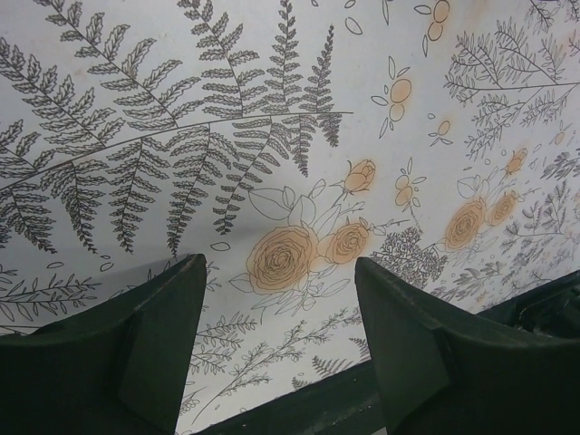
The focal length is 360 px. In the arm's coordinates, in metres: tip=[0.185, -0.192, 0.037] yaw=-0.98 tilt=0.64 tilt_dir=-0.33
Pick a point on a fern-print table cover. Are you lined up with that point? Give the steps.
Fern-print table cover: pixel (286, 140)
Going straight down, the gripper lands at: (256, 240)
Error right in the picture ≈ 0.015 m
Error up in the picture ≈ 0.045 m
Picture right, in the arm's axes = (cos(yaw), sin(yaw)) = (cos(-0.98), sin(-0.98)) = (0.557, -0.830)
Picture up, in the arm's axes = (-sin(yaw), cos(yaw)) = (0.830, 0.557)
Move = error right × picture right + error up × picture up = 0.015 × (0.557, -0.830) + 0.045 × (0.830, 0.557) = (0.046, 0.013) m
New position = tip + move = (0.185, -0.192) + (0.046, 0.013) = (0.231, -0.179) m
Length of the move = √(0.046² + 0.013²) = 0.048 m
Lined up (within 0.02 m)? 0.048 ≥ 0.02, so no
